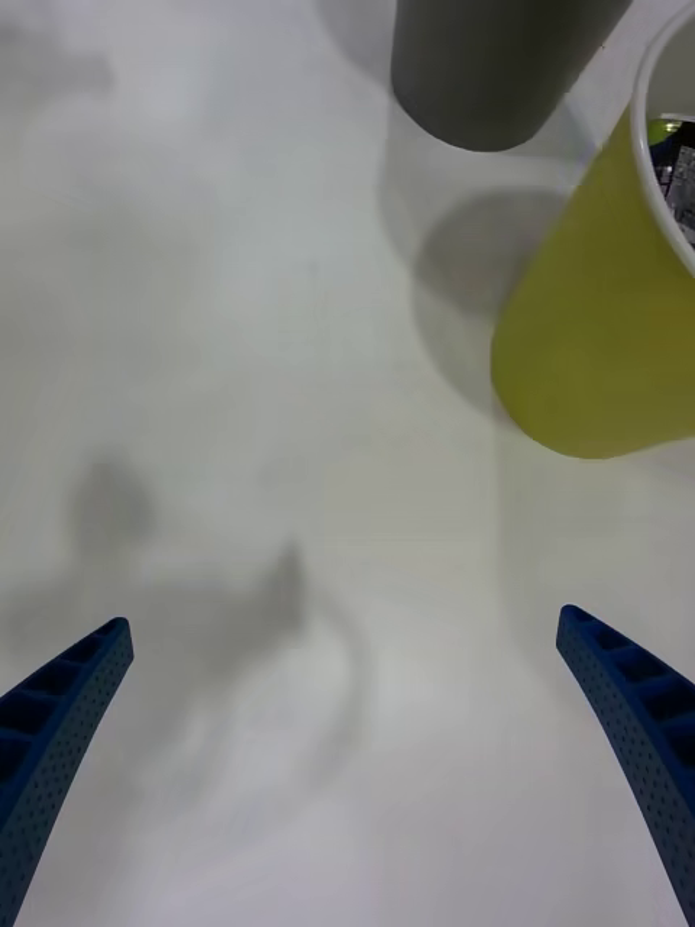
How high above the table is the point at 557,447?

Its height is 0.015 meters.

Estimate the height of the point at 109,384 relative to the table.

Its height is 0.000 meters.

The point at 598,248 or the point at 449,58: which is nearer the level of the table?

It's the point at 449,58.

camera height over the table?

It's 0.389 meters up.

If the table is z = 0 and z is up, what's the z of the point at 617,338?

Its height is 0.155 meters.

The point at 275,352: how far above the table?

It's 0.000 meters up.

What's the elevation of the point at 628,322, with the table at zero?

Its height is 0.169 meters.

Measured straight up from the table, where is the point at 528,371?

It's 0.059 meters up.

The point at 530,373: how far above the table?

Its height is 0.059 meters.

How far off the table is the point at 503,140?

It's 0.021 meters up.

